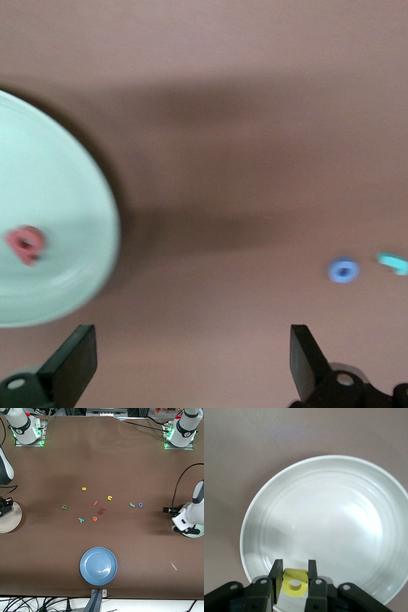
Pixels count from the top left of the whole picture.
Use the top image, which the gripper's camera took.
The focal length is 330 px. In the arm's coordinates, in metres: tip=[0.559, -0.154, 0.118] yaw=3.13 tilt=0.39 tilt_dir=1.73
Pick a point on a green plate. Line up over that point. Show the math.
Green plate: pixel (68, 213)
Spot straight below the gripper: (191, 216)
Gap right in the image: about -0.096 m
Gap up in the image: about 0.010 m
Image right, in the arm's axes = (cos(yaw), sin(yaw)) = (cos(3.13), sin(3.13)) = (-1.000, 0.012)
Image up, in the arm's axes = (-sin(yaw), cos(yaw)) = (-0.012, -1.000)
Move = gap right * image right + gap up * image up = -0.096 * (-1.000, 0.012) + 0.010 * (-0.012, -1.000) = (0.096, -0.011) m
Goal = tip + move = (0.559, -0.154) + (0.096, -0.011) = (0.655, -0.165) m
Distance to move = sqrt(0.096^2 + (-0.011)^2) = 0.097 m
Already lined up (within 0.02 m)? 0.097 >= 0.02, so no
